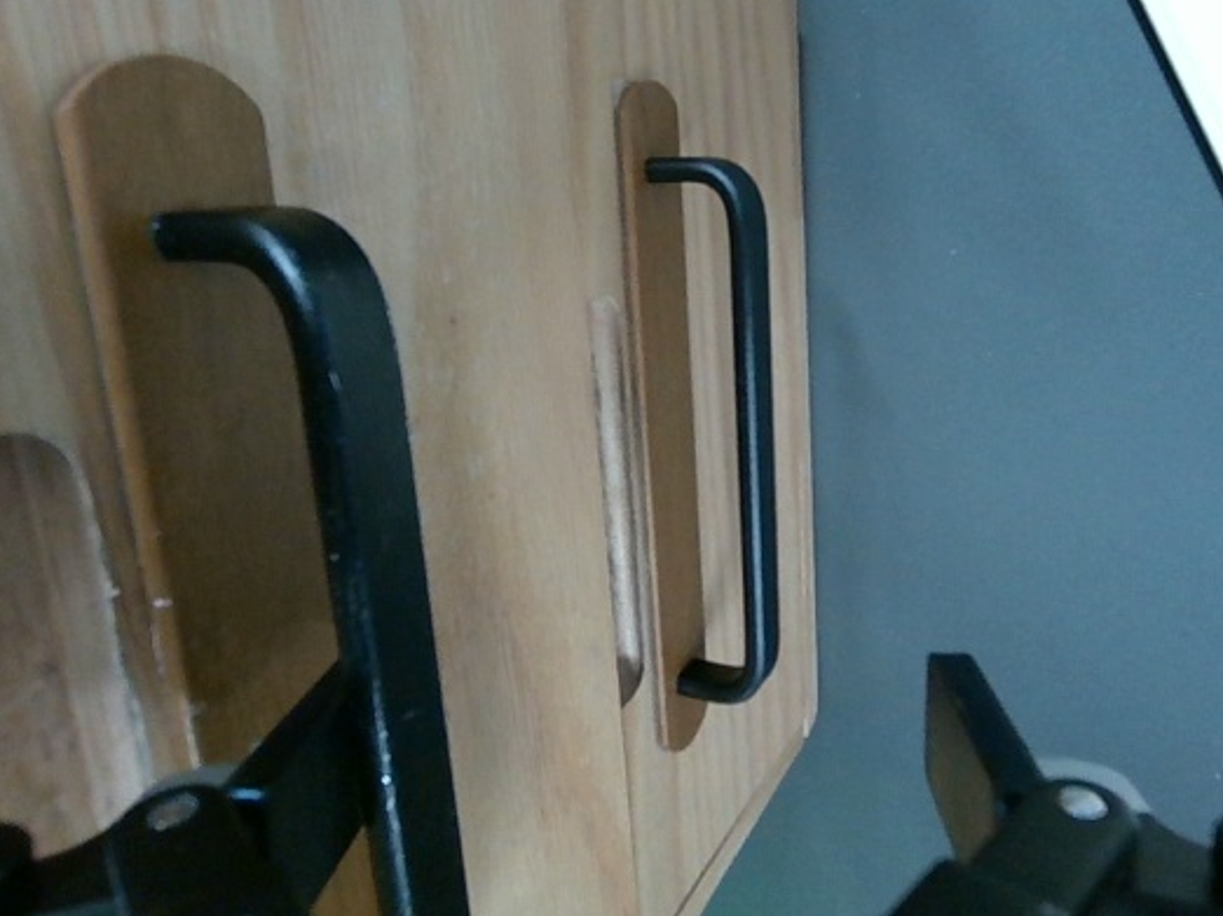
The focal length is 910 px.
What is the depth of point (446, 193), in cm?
18.9
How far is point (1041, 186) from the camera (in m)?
0.340
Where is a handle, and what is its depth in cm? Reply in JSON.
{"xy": [303, 256], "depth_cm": 12.0}
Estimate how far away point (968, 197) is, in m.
0.354
